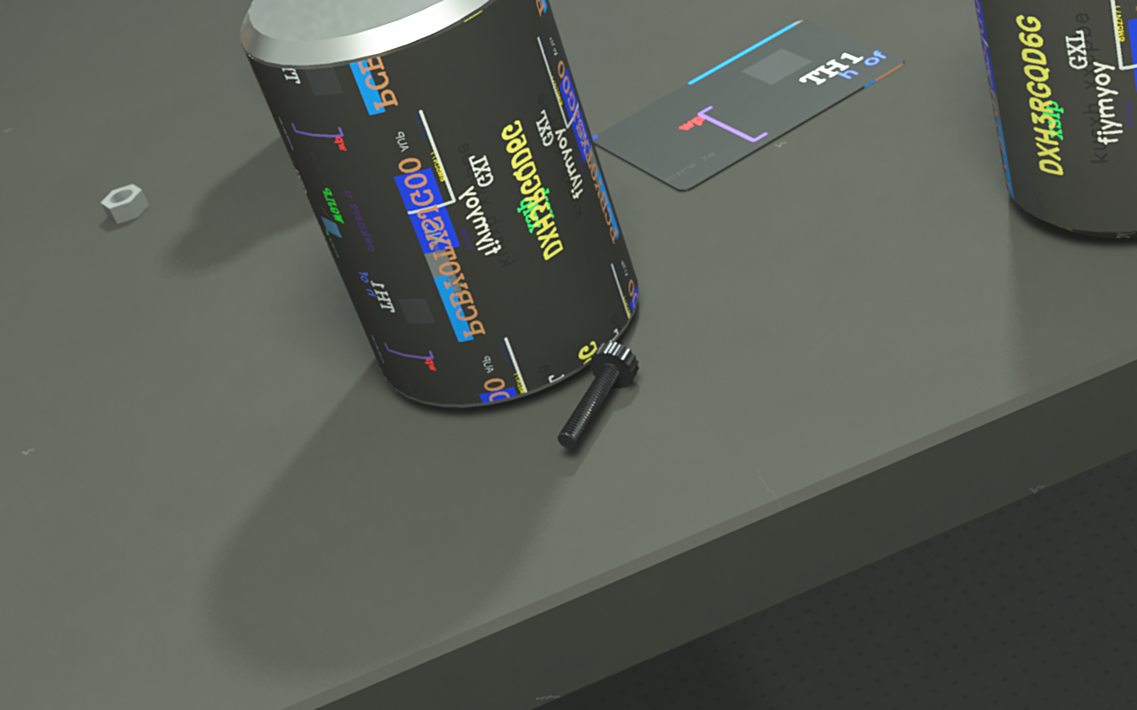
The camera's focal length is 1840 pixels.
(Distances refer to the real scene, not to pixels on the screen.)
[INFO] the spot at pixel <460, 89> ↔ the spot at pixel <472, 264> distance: 4.6 centimetres
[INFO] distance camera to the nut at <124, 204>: 62.3 centimetres
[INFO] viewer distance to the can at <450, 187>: 43.6 centimetres
